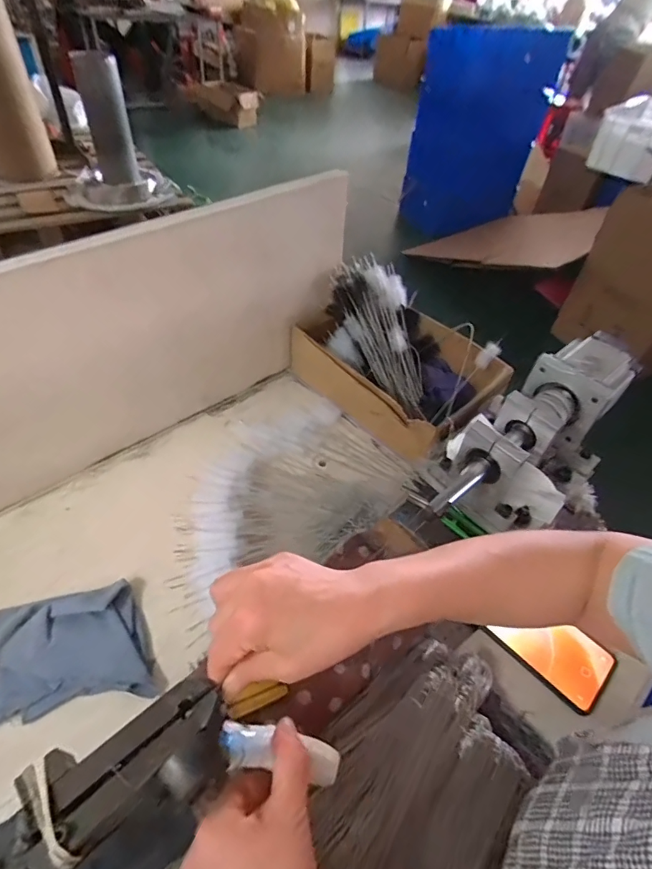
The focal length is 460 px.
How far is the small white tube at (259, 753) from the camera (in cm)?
32.3
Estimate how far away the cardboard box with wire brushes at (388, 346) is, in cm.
67.6
